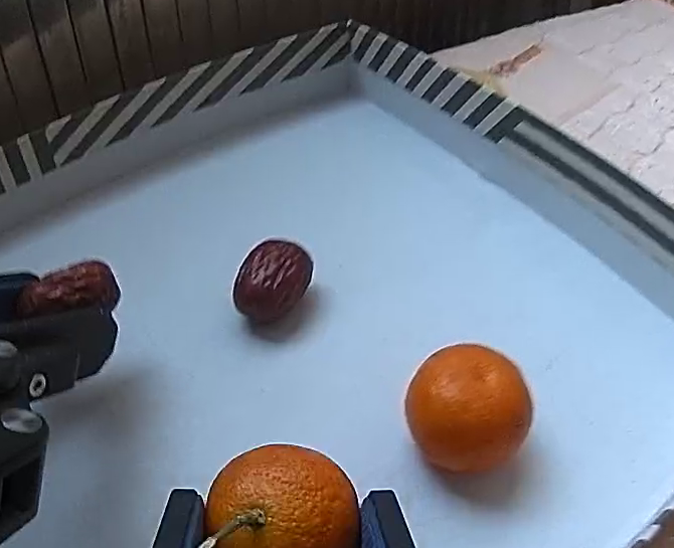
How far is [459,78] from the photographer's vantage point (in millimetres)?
233

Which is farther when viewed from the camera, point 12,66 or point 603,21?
point 603,21

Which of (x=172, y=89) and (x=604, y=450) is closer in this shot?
(x=604, y=450)

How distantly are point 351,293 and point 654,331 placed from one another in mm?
102

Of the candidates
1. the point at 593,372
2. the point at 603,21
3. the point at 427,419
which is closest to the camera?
the point at 427,419

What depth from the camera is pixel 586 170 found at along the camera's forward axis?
203 millimetres

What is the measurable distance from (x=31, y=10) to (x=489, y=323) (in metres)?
0.274

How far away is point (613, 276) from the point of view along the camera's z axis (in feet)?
0.664

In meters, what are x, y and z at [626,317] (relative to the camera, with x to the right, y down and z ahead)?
(0.097, 0.012, 0.190)

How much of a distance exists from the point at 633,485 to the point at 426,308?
3.25 inches

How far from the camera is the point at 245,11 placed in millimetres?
379

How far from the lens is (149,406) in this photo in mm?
164

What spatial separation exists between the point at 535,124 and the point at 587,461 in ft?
0.396

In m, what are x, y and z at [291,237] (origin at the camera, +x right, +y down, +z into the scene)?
(-0.016, -0.013, 0.214)

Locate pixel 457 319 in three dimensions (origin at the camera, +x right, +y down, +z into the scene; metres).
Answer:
(0.037, 0.013, 0.189)

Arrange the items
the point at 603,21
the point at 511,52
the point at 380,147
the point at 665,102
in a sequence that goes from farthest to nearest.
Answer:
1. the point at 603,21
2. the point at 511,52
3. the point at 665,102
4. the point at 380,147

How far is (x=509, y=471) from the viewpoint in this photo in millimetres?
152

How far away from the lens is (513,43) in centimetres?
35.7

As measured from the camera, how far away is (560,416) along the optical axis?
6.44 inches

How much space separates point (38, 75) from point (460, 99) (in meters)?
0.224

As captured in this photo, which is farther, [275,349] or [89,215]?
[89,215]

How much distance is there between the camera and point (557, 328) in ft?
0.614

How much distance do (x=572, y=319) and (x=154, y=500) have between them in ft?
0.451
